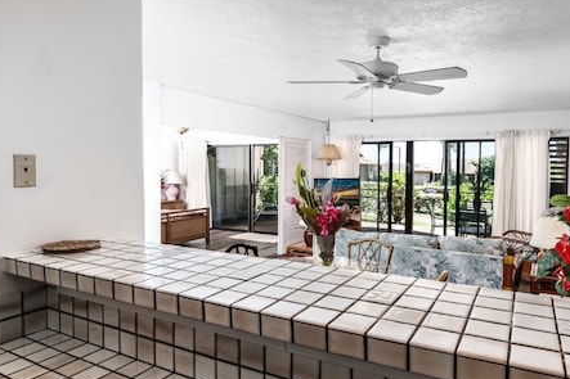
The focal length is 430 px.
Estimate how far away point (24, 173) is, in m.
1.371
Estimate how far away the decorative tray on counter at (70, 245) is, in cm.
140.4
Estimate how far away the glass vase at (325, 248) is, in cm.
297.3
